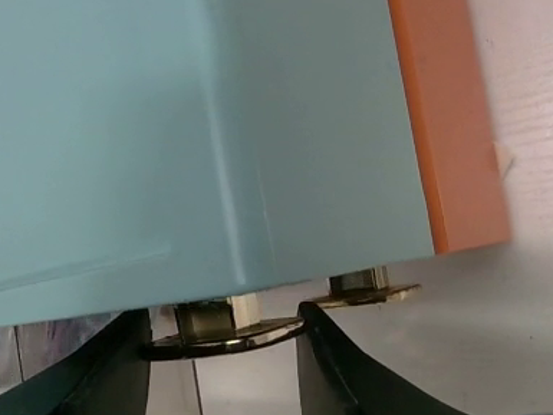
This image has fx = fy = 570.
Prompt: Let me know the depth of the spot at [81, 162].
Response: About 106 mm.

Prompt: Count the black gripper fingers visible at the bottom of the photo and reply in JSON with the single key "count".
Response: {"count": 2}

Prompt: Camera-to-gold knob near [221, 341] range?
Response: About 119 mm.

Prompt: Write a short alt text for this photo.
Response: A gripper with black fingers reaches for a shiny gold-coloured knob on a blue-green box with an orange side panel.

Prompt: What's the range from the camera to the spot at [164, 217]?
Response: About 91 mm.

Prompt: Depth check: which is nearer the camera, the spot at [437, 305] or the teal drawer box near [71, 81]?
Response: The teal drawer box near [71, 81].

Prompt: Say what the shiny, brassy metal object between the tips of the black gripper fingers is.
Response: It is a gold-coloured metal knob or handle attached to the blue-green box.

